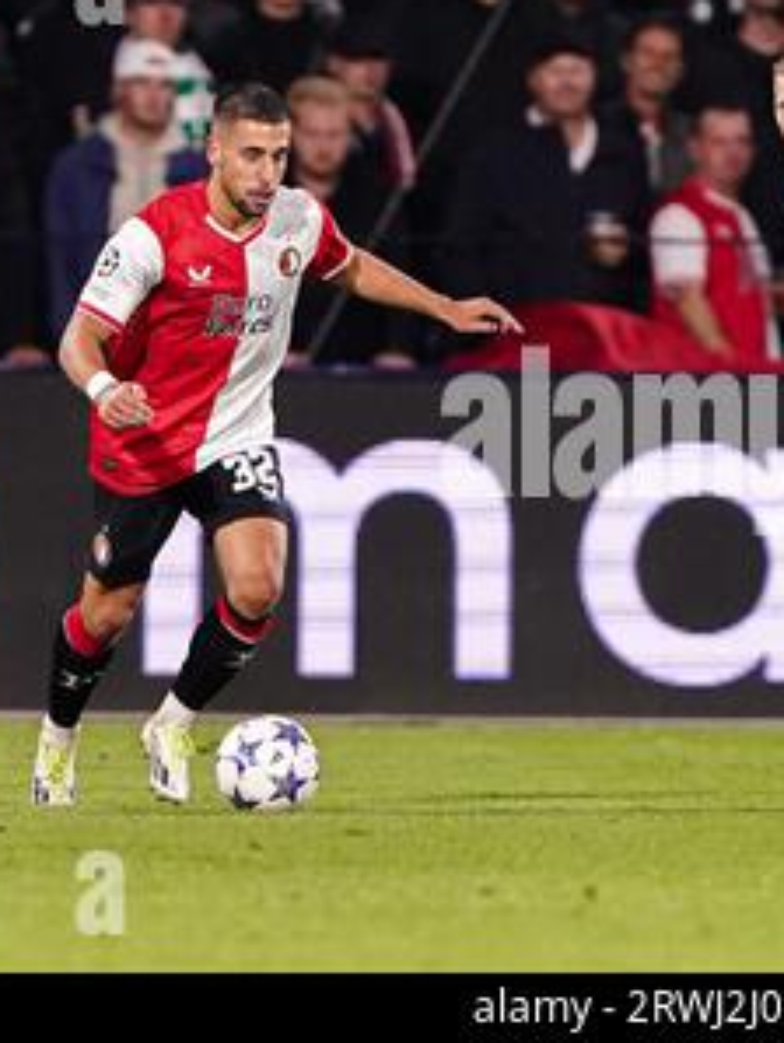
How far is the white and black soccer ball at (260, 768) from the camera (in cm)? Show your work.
Opposite edges: (214, 764), (319, 763)
Physical span ≈ 32.0 cm
Apparent span = √((319 - 214)² + (764 - 763)²) = 105 px
Focal length ≈ 4320 px
Distance = focal length × physical span / apparent span = 4320 × 32.0 / 105 = 1316.6 cm
